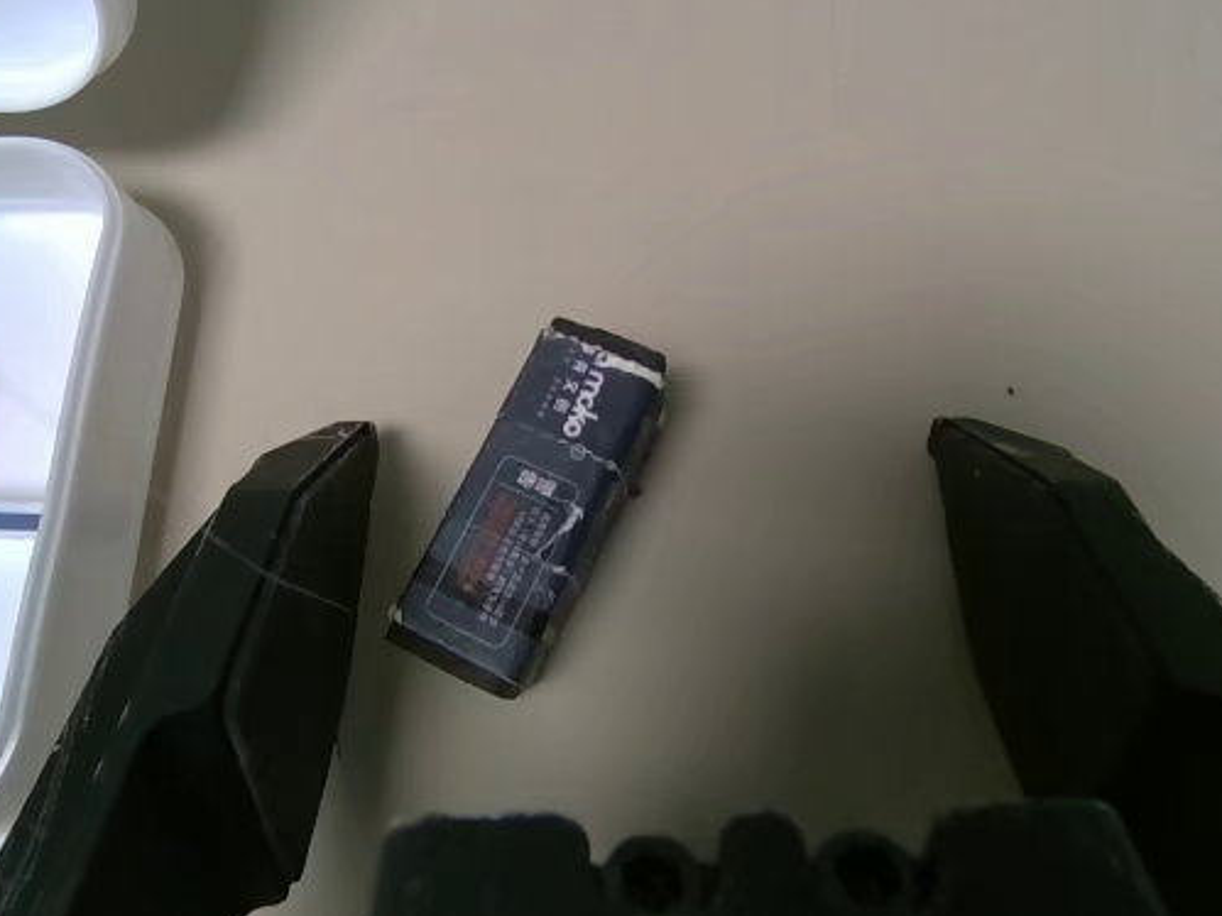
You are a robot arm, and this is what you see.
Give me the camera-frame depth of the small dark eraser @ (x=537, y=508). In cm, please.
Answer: I'd say 10.5cm.
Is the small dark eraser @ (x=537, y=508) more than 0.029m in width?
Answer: no
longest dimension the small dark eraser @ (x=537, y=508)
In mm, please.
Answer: 42mm or so.
